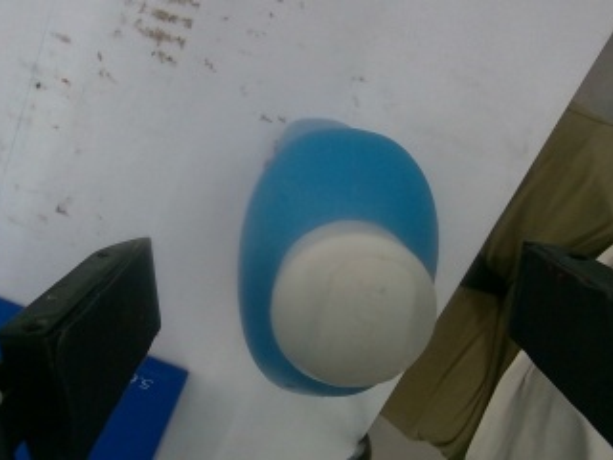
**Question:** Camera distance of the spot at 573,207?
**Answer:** ~14.5 in

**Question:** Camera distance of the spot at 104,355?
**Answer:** ~2.9 in

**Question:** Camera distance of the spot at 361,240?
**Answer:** ~3.1 in

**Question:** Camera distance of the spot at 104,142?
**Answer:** ~9.8 in

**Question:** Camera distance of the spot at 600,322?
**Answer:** ~2.9 in

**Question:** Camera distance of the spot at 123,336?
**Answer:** ~3.2 in

